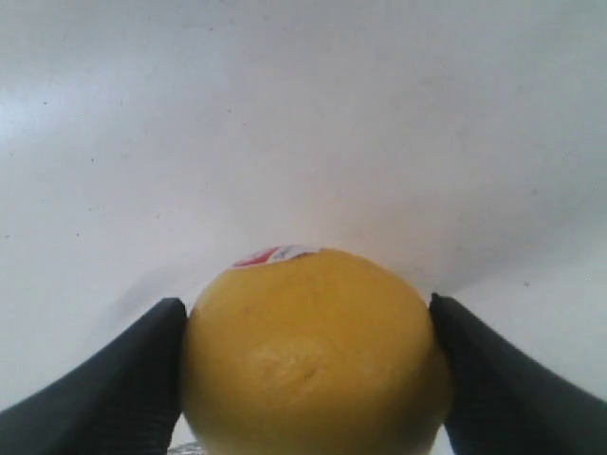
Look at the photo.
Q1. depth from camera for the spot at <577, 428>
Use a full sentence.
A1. The distance from the camera to the spot at <577, 428> is 6.7 cm.

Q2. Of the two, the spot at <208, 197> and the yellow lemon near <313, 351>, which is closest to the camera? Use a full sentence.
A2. Measured from the camera, the closer of the spot at <208, 197> and the yellow lemon near <313, 351> is the yellow lemon near <313, 351>.

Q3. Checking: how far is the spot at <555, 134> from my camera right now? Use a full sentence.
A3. In camera coordinates, the spot at <555, 134> has a depth of 11.2 cm.

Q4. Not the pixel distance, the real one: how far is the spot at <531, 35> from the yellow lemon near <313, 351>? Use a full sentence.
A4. The estimated distance from the yellow lemon near <313, 351> to the spot at <531, 35> is 8.3 cm.

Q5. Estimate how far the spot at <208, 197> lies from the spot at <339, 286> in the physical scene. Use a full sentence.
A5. The spot at <339, 286> and the spot at <208, 197> sit about 8.5 cm from each other.

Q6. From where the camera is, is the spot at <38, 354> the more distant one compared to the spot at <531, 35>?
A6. Yes

